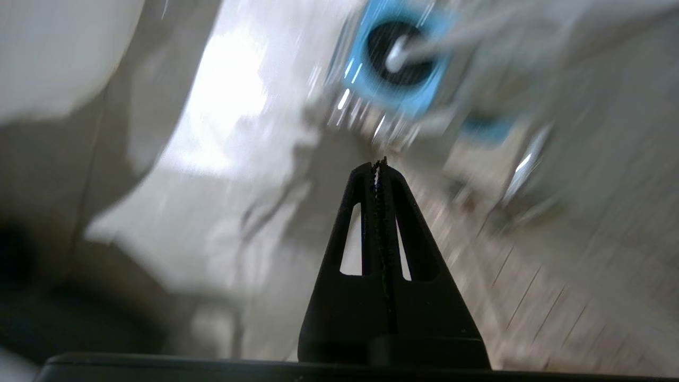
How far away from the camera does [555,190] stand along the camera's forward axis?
1.871ft

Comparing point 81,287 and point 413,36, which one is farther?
point 81,287

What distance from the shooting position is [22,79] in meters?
0.434

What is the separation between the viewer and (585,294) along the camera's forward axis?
64.8cm

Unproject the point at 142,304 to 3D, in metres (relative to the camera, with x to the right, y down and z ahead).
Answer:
(-0.317, 0.185, 0.546)

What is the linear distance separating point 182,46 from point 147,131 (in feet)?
0.415

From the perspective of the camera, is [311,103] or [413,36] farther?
[311,103]

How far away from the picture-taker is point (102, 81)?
1.474ft

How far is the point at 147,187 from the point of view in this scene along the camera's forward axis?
50.1cm

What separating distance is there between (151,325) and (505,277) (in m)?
0.616

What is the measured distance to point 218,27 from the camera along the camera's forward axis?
454 millimetres

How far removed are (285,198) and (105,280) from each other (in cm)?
30.9

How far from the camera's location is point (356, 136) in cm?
53.2

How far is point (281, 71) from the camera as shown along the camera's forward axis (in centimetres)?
48.4

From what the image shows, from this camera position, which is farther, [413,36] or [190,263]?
[190,263]

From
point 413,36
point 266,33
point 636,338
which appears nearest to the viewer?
point 413,36

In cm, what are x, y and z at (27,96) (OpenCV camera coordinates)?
(-40.7, -12.2, 44.1)

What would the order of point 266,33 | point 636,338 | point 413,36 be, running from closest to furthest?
point 413,36, point 266,33, point 636,338

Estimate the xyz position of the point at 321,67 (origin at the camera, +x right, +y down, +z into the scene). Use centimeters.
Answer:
(-2.5, -17.8, 49.2)

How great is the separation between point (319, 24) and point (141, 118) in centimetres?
27.9

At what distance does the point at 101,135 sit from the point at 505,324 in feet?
2.451

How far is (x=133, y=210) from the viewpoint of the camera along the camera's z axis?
0.508 m

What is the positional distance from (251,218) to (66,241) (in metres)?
0.272
